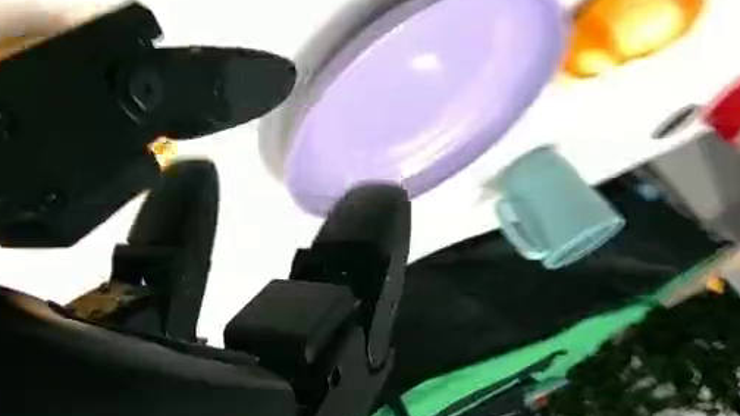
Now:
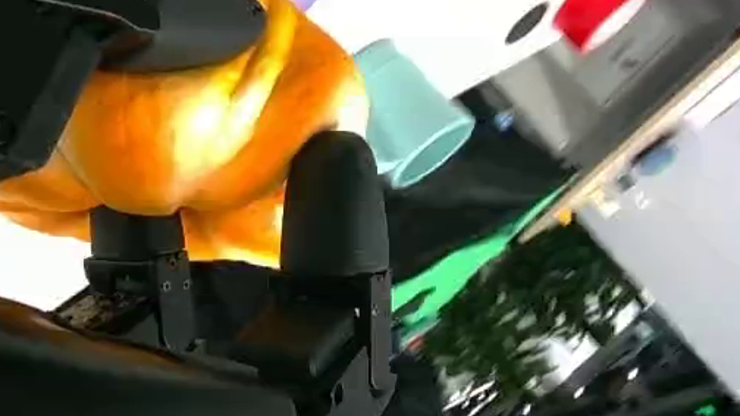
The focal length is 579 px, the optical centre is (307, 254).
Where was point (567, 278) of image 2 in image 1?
[714, 348]
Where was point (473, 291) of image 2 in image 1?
[605, 353]
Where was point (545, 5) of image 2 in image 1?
[691, 107]
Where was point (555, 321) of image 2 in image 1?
[698, 394]
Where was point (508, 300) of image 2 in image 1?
[644, 366]
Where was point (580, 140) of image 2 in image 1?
[735, 207]
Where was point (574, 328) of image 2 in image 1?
[722, 404]
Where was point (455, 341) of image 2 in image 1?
[582, 404]
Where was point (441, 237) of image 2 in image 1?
[578, 304]
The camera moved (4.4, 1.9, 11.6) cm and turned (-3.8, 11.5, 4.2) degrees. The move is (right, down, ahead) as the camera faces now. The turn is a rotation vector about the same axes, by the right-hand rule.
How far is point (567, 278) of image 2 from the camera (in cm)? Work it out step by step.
Match in image 1: (714, 348)
Lens distortion: small
With the camera's turn undone = (714, 348) rotated by (3.8, -11.5, -4.2) degrees = (562, 278)
Disparity in x = 562 - 567 = -5 px, too small to triangulate
Depth by eye ≈ 377.4 cm
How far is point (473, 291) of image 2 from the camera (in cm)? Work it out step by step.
Match in image 1: (605, 353)
Lens distortion: small
With the camera's turn undone = (605, 353) rotated by (3.8, -11.5, -4.2) degrees = (473, 292)
Disparity in y = 292 - 291 = 1 px, too small to triangulate
Depth by eye ≈ 412.3 cm
